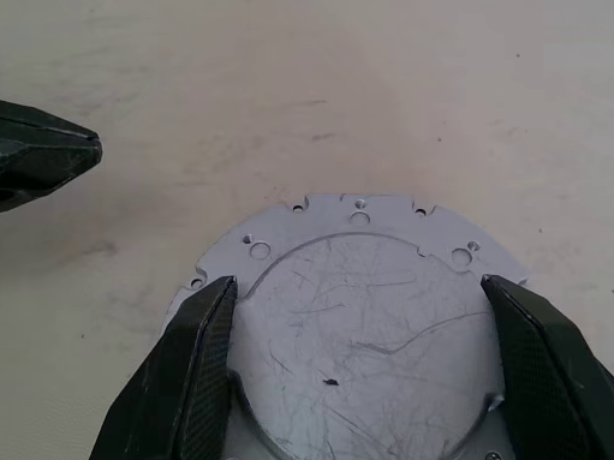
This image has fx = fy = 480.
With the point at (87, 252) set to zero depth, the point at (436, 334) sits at -6.6 centimeters.
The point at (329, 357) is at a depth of 9.5 centimeters.
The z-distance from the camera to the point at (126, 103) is 20.9 centimeters.
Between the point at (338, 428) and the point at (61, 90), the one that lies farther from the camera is the point at (61, 90).
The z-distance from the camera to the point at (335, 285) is 10.5 centimeters.
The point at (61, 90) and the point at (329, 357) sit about 19.2 centimeters from each other.
